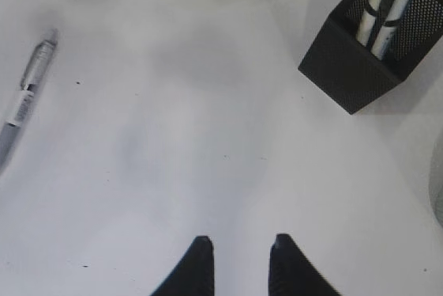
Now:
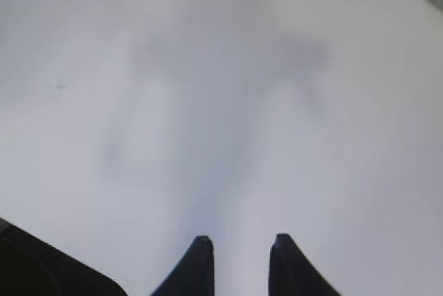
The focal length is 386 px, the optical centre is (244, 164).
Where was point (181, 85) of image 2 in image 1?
hidden
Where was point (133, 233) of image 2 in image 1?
out of view
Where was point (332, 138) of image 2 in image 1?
out of view
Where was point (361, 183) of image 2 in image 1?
out of view
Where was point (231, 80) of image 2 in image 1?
[246, 282]
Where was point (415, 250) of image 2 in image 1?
out of view
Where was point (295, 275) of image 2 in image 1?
on the gripper
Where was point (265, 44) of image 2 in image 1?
hidden
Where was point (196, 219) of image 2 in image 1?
out of view
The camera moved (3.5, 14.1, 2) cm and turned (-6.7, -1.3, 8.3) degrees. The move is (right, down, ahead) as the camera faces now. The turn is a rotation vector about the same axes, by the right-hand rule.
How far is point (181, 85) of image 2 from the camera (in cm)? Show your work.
Same point in image 1: hidden, so can't triangulate
Estimated depth: about 35.1 cm
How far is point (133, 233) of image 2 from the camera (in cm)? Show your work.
Same point in image 1: out of view, so can't triangulate
Estimated depth: about 35.2 cm
